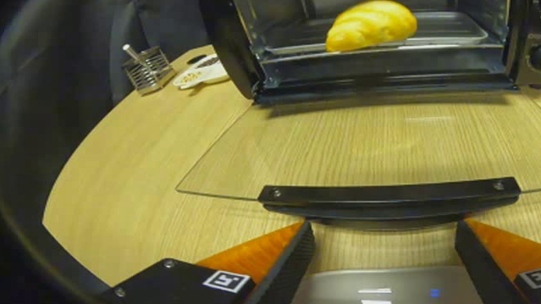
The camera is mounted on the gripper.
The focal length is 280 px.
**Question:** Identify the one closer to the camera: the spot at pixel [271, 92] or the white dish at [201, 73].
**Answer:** The spot at pixel [271, 92].

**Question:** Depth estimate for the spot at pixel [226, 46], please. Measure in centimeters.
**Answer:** 27.8 cm.

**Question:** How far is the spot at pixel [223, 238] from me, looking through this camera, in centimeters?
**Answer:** 20.9 cm.

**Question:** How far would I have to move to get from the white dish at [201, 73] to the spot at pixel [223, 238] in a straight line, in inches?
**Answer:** 16.6 in.

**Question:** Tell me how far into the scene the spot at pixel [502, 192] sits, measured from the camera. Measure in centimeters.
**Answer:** 11.2 cm.

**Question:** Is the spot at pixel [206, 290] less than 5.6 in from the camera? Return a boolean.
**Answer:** True

